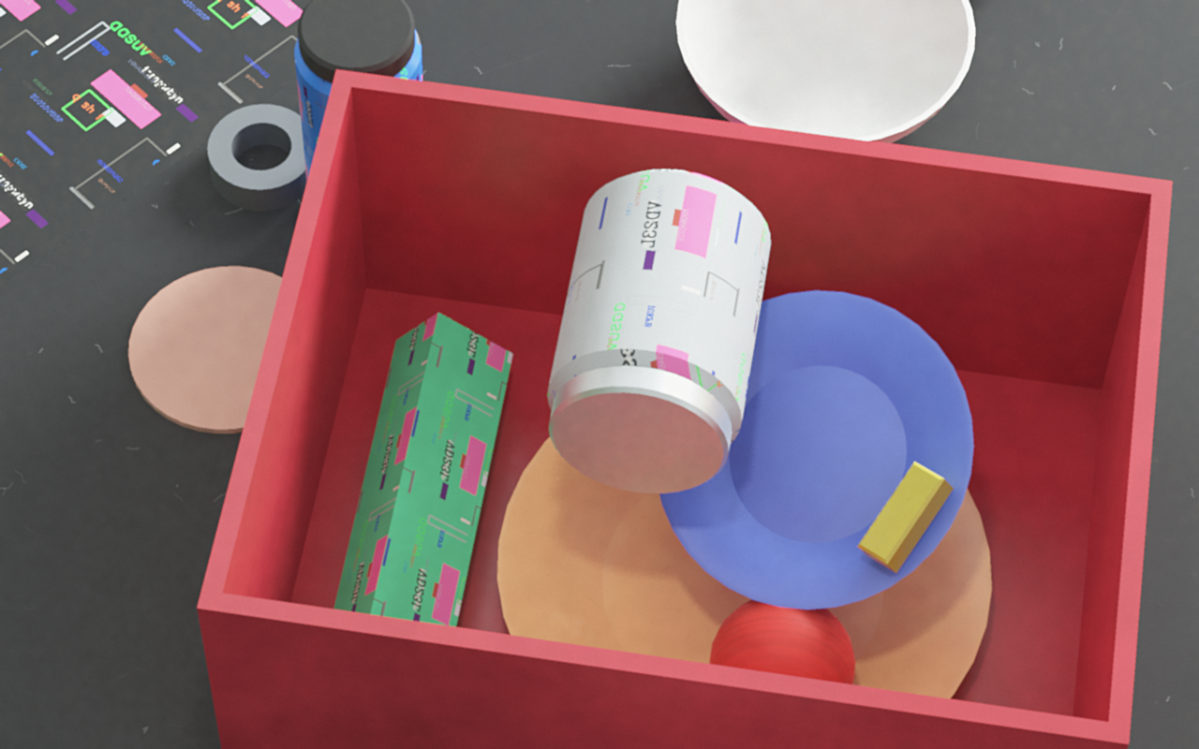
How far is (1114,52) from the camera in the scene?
182.2 centimetres

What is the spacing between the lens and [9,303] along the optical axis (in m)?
1.718

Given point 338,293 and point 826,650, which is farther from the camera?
point 338,293

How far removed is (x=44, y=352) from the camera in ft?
5.582

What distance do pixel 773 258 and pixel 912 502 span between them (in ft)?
0.588

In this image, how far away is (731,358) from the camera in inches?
58.65

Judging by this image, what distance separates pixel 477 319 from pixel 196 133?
3.140 ft

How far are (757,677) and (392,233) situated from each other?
14.82 inches

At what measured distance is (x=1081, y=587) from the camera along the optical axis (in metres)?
1.630

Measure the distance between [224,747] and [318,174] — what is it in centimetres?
27.0

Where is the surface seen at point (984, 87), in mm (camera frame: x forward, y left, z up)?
(1807, -210, 156)

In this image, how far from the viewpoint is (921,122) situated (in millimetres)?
1733

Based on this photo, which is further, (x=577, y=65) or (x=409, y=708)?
(x=577, y=65)

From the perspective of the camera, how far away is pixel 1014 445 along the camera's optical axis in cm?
167.6

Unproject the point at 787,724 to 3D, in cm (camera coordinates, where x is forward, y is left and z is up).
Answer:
(142.8, -8.1, -15.0)

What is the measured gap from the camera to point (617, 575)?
1.625 meters

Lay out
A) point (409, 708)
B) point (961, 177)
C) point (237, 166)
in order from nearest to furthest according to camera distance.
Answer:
point (409, 708), point (961, 177), point (237, 166)
